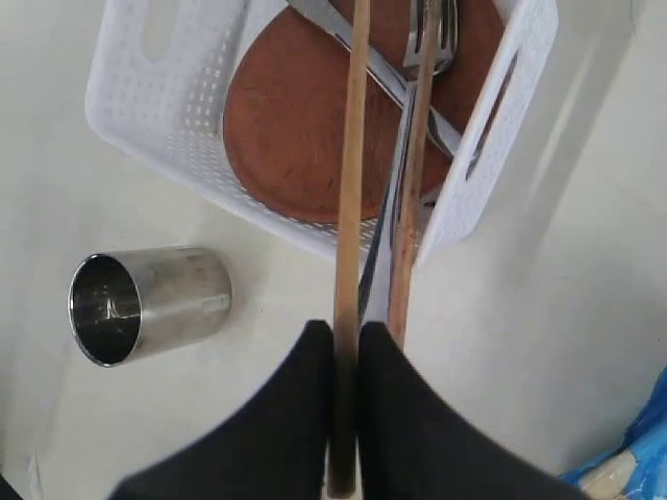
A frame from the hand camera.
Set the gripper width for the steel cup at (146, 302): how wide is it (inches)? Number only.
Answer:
2.4
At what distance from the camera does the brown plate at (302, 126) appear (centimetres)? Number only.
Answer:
26.7
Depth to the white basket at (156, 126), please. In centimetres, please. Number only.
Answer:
31.5
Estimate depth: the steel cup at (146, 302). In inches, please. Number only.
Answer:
11.2
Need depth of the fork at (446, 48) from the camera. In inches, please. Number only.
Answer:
9.3
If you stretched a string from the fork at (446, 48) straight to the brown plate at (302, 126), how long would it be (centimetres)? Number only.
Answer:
8.0
